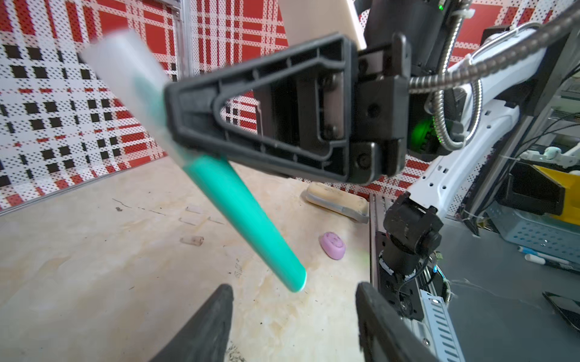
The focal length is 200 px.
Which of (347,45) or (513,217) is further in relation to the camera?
(513,217)

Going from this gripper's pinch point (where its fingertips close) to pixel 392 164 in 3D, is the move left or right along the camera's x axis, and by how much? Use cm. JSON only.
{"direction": "right", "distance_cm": 4.9}

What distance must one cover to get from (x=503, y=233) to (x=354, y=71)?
76.2 centimetres

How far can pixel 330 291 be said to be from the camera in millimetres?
357

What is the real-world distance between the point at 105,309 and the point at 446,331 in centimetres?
50.9

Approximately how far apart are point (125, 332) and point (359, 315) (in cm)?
32.3

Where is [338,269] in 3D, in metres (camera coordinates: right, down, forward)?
(0.089, 0.167, 0.402)

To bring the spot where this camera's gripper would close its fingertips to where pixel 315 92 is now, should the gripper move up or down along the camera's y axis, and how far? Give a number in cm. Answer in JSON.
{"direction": "up", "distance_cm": 8.8}

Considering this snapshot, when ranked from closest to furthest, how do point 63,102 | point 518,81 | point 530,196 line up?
point 518,81, point 63,102, point 530,196

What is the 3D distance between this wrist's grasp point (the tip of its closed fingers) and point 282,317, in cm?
25.8

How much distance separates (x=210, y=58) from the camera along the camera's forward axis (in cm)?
71.3

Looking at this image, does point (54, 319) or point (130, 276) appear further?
point (130, 276)

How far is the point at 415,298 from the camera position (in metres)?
0.359

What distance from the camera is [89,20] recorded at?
1.565 ft

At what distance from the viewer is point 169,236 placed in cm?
40.8

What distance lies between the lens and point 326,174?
0.311ft

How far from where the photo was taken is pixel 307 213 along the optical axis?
547 mm

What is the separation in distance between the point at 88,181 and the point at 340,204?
682 millimetres

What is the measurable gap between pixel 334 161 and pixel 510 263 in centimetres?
66.7

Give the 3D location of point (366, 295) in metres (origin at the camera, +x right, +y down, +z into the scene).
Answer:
(0.031, 0.046, 0.086)

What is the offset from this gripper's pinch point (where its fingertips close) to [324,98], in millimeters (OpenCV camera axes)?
(15, -86, 1)

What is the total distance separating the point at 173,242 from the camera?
15.65 inches

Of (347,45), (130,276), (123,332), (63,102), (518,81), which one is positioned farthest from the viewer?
(63,102)

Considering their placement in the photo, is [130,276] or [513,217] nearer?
[130,276]

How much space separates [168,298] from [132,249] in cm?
13.2

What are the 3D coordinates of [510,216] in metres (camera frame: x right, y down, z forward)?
(0.596, 0.096, 0.557)

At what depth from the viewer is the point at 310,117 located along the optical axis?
98mm
